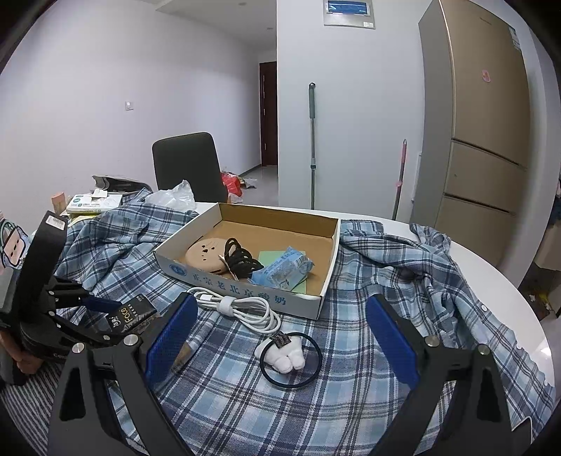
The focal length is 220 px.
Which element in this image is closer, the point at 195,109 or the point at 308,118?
the point at 308,118

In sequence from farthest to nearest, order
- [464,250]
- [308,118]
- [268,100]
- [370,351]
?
[268,100] → [308,118] → [464,250] → [370,351]

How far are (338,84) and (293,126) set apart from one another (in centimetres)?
41.7

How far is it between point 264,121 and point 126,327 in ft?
13.97

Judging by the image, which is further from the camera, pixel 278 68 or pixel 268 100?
pixel 268 100

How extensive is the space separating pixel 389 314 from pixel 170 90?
2.47 meters

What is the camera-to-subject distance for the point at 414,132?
1025mm

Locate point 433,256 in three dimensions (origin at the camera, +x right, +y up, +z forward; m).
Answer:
(0.209, -0.031, 0.237)

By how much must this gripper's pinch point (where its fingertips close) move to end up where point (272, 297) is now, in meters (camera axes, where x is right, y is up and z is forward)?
(-0.008, -0.032, 0.097)

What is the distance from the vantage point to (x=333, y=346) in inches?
7.75

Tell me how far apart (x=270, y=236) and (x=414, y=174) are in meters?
1.24

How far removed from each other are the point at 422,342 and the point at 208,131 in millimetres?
2922

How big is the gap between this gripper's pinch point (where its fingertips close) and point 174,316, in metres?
0.07

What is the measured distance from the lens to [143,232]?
0.36 meters

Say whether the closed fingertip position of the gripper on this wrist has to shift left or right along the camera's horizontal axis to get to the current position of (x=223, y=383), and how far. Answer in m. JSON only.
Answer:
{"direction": "left", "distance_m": 0.053}

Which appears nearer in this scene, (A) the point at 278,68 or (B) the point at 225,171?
(A) the point at 278,68

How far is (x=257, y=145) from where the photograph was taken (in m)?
3.90

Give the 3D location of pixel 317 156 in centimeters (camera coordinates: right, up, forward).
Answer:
(24.6, 50.4, 131.6)

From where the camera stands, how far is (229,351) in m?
0.19

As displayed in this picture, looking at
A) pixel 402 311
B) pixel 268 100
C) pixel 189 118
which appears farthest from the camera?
pixel 268 100

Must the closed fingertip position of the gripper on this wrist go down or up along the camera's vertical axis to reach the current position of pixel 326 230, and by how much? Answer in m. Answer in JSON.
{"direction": "up", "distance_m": 0.043}

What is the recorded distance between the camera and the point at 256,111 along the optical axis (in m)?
3.60

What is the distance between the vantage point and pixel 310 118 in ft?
3.92

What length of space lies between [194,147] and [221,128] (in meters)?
2.04

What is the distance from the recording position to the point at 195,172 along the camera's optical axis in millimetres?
1066

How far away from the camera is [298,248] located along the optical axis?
1.144 feet

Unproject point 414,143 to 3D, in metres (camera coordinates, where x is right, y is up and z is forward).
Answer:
(0.843, 0.562, 1.061)
